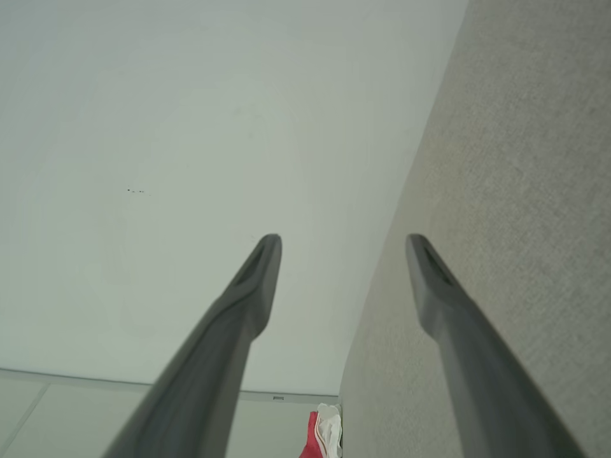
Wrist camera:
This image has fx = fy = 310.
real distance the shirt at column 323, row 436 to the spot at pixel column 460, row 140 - 26.3 in
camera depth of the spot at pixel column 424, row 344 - 10.9 in
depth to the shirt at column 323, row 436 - 26.1 in
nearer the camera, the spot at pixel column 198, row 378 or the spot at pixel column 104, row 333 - the spot at pixel column 198, row 378
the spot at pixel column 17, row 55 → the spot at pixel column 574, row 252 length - 33.3 in
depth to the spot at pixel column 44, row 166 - 27.8 in
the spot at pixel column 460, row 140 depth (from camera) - 10.3 in
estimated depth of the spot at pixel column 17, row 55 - 22.7 in
